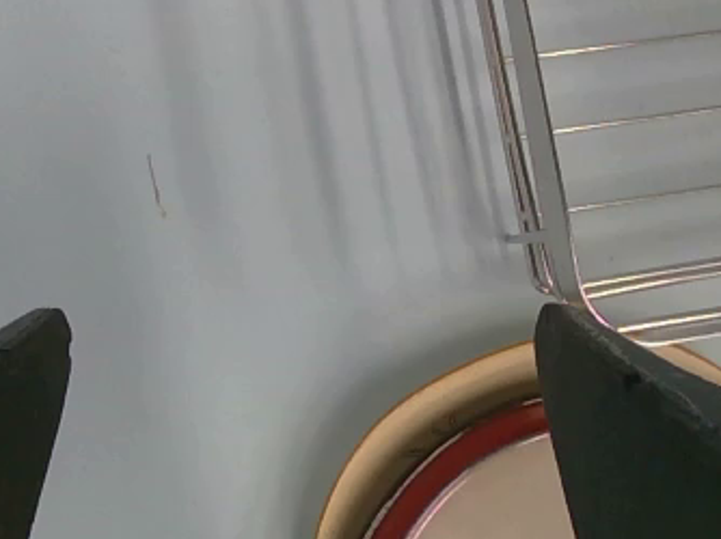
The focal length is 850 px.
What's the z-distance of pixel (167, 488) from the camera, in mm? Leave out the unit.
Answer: 319
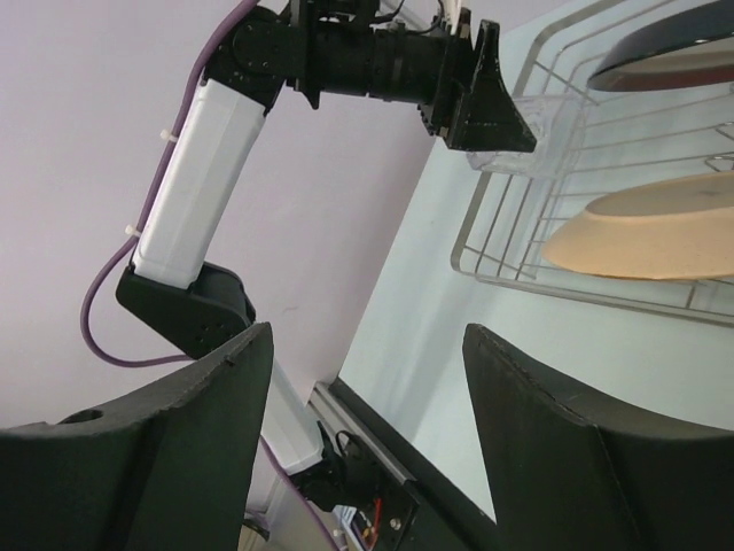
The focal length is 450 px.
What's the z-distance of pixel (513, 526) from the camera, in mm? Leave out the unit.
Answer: 98
